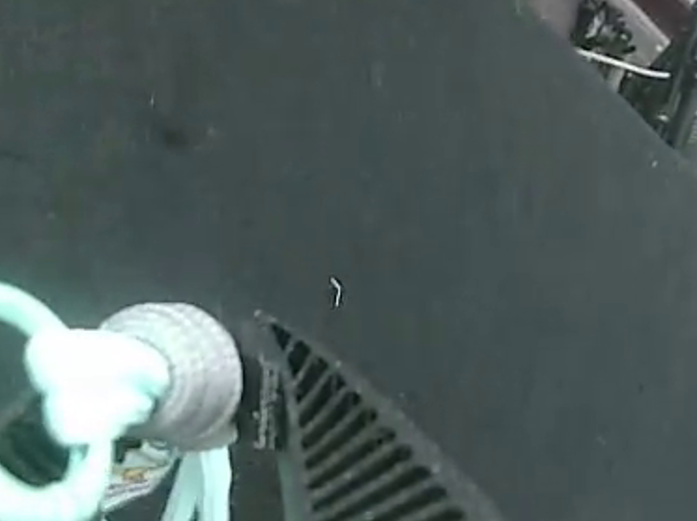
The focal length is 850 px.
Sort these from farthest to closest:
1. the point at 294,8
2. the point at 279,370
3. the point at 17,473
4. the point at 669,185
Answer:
1. the point at 669,185
2. the point at 294,8
3. the point at 279,370
4. the point at 17,473

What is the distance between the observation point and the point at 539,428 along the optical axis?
269 millimetres

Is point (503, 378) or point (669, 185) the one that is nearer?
point (503, 378)

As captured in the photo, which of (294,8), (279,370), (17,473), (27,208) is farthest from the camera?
(294,8)

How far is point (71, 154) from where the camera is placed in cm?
21.3

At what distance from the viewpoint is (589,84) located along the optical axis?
12.75 inches

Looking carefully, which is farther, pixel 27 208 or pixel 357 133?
pixel 357 133

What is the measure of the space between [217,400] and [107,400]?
2.0 cm

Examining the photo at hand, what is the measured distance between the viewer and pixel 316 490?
10.1 centimetres

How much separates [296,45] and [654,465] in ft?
0.583

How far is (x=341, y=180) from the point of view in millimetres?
253

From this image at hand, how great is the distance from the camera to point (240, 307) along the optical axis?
0.228 metres

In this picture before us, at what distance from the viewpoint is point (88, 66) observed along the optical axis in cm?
22.0

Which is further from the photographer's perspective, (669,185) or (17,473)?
(669,185)

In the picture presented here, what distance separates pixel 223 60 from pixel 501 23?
11.4 cm

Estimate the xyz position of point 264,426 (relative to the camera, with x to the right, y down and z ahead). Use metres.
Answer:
(-0.012, 0.024, 0.120)

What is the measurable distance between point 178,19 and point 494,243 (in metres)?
0.121

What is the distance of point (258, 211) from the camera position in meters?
0.237

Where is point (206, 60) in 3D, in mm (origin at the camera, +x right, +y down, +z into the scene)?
(-40, -57, 239)

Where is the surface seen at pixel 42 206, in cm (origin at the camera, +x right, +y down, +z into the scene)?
(-7.7, -1.4, 20.7)

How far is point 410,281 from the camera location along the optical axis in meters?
0.258

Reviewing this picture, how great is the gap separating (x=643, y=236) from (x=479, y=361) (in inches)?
3.67
